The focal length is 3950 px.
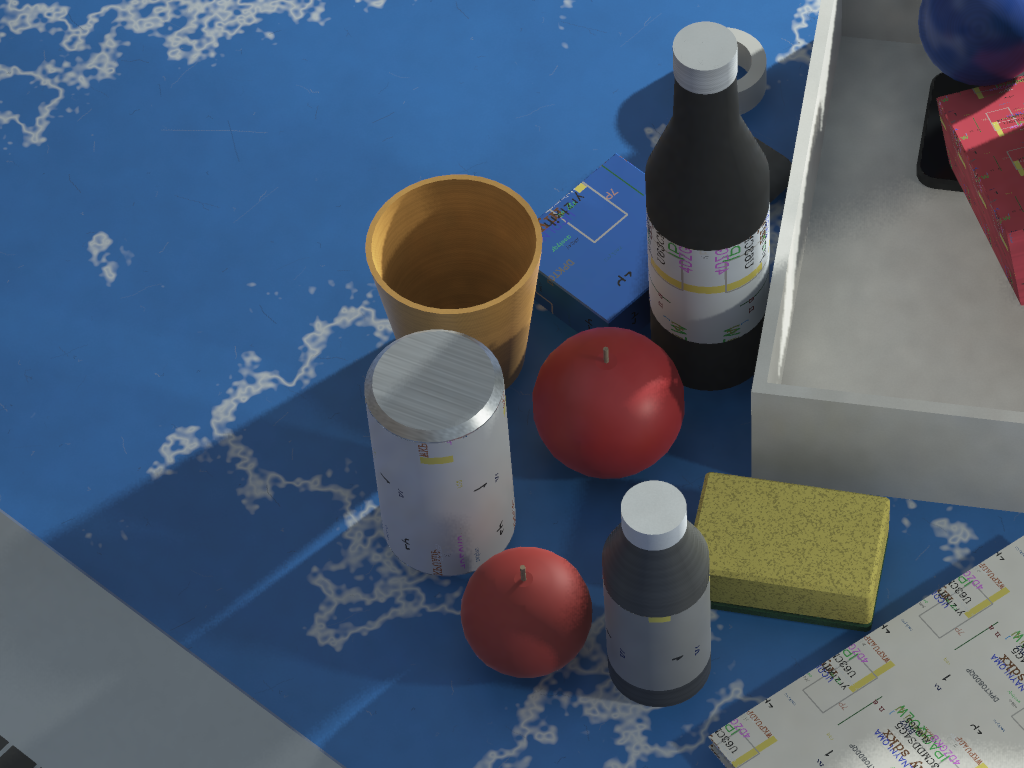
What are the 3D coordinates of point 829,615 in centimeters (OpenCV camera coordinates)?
(15.3, 11.2, 190.7)

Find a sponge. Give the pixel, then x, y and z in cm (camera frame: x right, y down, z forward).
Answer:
(793, 550), at (13.5, 8.0, 190.3)

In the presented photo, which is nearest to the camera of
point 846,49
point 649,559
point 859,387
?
point 649,559

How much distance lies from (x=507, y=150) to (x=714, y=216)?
0.782 feet

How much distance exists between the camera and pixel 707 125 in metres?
1.86

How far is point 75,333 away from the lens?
2044mm

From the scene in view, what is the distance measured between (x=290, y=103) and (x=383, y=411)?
1.067 ft

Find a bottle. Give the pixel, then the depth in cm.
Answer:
(657, 598), 181.8 cm

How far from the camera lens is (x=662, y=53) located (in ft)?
7.01

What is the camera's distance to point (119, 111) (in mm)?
2132

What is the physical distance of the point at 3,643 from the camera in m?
1.92

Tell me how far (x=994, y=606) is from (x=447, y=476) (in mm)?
273

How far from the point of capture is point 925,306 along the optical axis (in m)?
2.02

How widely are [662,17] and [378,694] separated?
0.45 meters

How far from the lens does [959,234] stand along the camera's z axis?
205.0cm

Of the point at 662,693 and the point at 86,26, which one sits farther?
the point at 86,26

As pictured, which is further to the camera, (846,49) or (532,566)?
(846,49)

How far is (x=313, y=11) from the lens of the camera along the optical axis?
216.7cm

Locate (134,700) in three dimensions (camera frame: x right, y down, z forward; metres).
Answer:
(-0.181, 0.152, 1.897)
